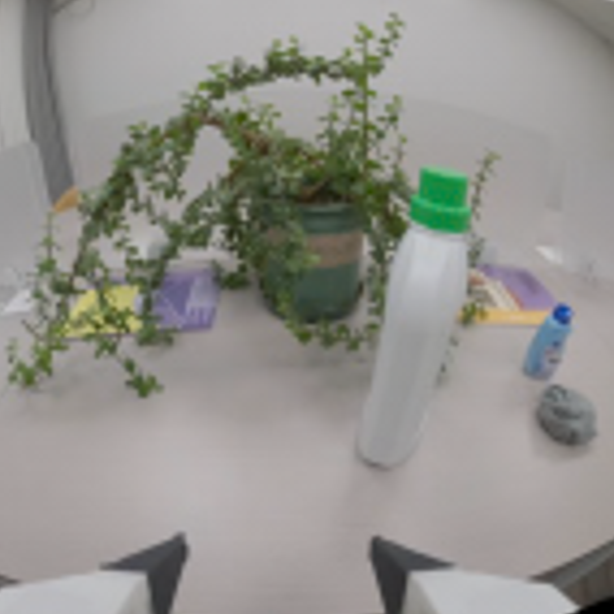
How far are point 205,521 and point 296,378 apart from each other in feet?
0.651

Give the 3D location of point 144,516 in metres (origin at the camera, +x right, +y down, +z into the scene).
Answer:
(-0.142, 0.182, 0.274)

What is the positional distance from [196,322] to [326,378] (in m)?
0.205

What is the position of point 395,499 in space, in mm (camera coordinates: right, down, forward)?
(84, 169, 302)

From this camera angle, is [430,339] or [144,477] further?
[144,477]

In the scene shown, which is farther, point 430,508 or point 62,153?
point 62,153

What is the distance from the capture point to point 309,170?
0.413 metres

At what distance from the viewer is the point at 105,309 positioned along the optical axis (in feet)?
1.225

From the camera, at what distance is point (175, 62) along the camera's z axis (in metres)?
1.642

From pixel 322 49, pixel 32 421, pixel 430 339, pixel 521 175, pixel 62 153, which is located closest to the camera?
pixel 430 339

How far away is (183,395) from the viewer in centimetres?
40.3

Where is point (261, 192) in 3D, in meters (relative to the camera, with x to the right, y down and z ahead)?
(-0.045, -0.123, 0.386)

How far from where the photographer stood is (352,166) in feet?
1.320

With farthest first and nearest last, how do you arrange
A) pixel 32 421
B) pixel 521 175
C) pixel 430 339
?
pixel 521 175, pixel 32 421, pixel 430 339

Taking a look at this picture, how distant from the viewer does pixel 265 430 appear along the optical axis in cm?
36.7

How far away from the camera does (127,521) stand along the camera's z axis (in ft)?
0.879

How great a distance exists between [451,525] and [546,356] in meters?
0.267

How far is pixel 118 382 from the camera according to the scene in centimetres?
41.8

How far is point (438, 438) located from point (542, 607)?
32.3cm

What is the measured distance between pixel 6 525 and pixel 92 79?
225.4 cm

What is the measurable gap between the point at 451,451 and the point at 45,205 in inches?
33.16

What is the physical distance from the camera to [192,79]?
1713 mm

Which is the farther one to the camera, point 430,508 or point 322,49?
point 322,49
